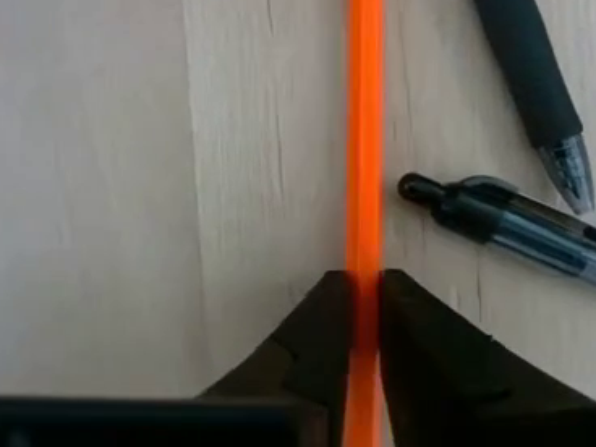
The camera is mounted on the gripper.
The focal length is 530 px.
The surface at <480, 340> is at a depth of 72 mm.
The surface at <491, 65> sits 91 mm from the camera.
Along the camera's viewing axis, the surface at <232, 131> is 84 mm out.
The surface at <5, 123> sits 82 mm from the camera.
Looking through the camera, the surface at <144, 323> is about 84 mm away.
